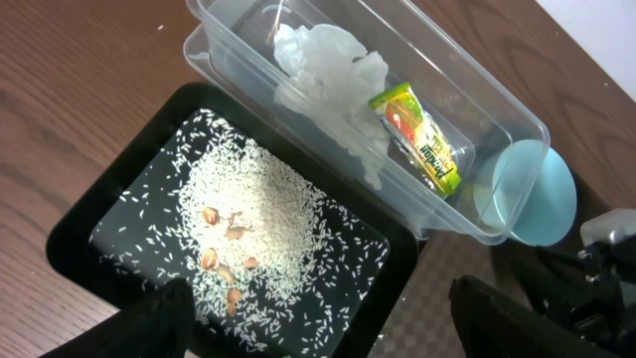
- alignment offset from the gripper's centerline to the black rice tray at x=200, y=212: 11.1 cm to the left, 8.7 cm down
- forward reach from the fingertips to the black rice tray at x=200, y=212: 18.5 cm
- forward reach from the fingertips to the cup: 24.2 cm
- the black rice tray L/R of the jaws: Left
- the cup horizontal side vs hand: Right
